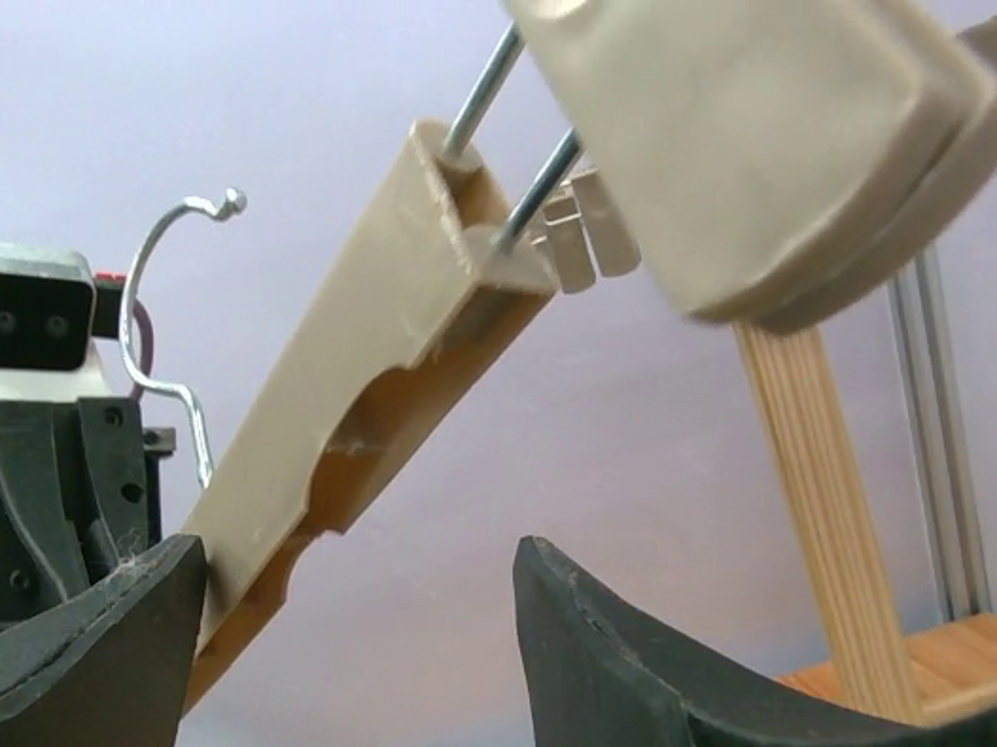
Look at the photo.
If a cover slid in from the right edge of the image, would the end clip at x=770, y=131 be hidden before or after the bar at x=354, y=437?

Before

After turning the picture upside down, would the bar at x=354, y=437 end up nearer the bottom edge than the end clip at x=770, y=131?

No

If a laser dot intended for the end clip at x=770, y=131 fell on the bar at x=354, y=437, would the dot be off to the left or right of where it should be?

Left

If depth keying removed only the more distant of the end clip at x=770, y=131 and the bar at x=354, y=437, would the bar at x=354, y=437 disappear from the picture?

Yes

